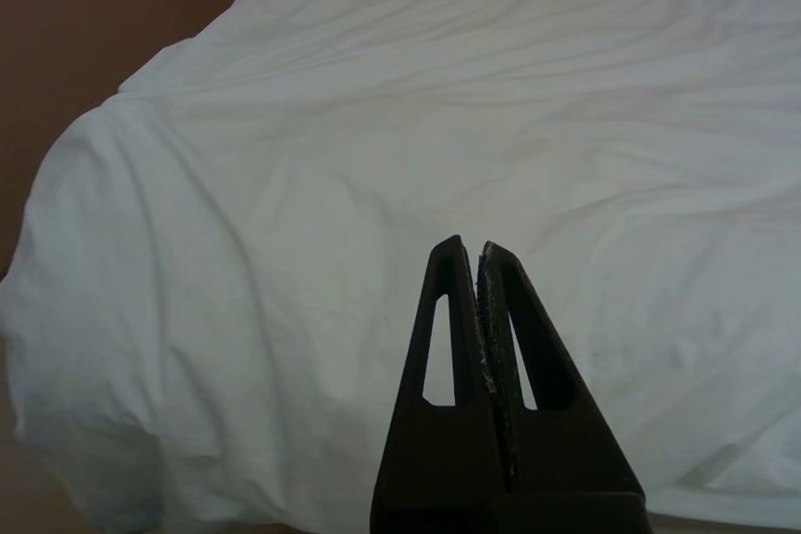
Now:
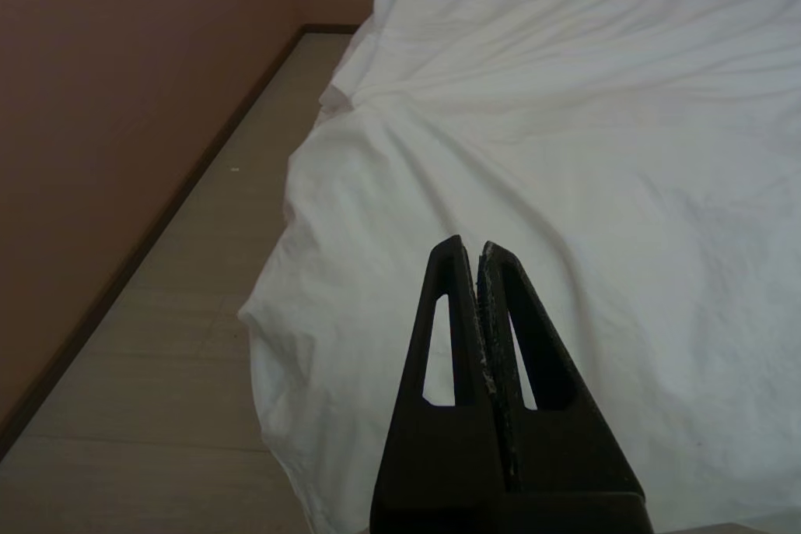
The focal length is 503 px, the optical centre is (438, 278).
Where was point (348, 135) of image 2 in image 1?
[78, 141]
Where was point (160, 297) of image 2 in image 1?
hidden
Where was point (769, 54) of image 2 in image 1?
[568, 59]
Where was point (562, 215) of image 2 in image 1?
[253, 220]
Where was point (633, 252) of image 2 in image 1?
[313, 257]
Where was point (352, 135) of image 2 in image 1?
[81, 141]
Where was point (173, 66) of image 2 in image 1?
[76, 68]
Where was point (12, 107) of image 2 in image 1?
out of view
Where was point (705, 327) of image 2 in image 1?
[370, 331]
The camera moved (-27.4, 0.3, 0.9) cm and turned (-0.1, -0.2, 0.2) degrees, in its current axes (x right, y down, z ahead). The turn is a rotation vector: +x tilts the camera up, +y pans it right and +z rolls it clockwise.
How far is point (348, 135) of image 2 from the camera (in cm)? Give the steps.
In image 1: (78, 141)
Lens distortion: small
Without the rotation = (78, 141) rotated by (0.1, 0.2, -0.2) degrees = (80, 142)
Shift in x = 80 − 348 = -268 px
Pixels from centre = 80 − 438 = -358 px
Depth = (focal length × move right − pixels from centre × move ahead) / shift = (503 × (-27.4) − (-358) × 0.9) / (-268) = (-13782.2 − (-322.2)) / (-268) = -13460 / (-268) = 50.2 cm
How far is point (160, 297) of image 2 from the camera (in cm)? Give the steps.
In image 1: hidden, so can't triangulate
Estimated depth ≈ 120.3 cm
